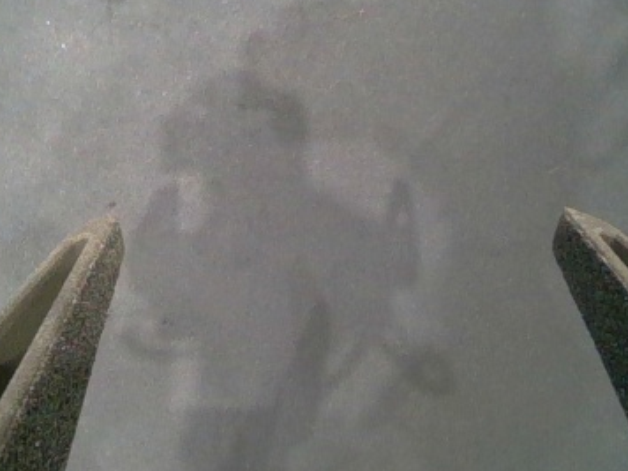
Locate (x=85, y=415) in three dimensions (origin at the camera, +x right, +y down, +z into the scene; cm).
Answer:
(-11.1, 8.8, 27.1)

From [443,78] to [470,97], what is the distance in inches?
0.58

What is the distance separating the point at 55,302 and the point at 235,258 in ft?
0.55

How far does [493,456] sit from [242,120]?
0.21 metres

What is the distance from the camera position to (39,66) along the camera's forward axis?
0.23m

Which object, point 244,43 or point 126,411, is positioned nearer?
point 244,43

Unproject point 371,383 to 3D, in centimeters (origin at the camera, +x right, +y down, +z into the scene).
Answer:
(2.8, 7.4, 28.3)

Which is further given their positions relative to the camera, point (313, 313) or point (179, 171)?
point (313, 313)

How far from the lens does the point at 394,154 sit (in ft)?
0.84

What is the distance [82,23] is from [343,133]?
116 millimetres

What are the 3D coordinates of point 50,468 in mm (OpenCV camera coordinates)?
(-40, 35, 84)

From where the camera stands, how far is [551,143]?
0.863ft

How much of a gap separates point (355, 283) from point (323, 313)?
2.1cm

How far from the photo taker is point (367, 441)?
290 mm

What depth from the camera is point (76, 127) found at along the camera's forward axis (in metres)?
0.24

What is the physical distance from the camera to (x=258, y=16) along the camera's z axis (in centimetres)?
23.7

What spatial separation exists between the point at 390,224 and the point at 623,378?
167 mm

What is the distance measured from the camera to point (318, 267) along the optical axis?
26.6 cm

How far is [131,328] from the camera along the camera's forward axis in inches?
10.36

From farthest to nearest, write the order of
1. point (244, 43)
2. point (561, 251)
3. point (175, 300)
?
point (175, 300) → point (244, 43) → point (561, 251)

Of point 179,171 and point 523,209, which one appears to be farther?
point 523,209

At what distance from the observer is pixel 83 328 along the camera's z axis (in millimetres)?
100

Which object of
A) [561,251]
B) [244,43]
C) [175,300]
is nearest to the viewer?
[561,251]
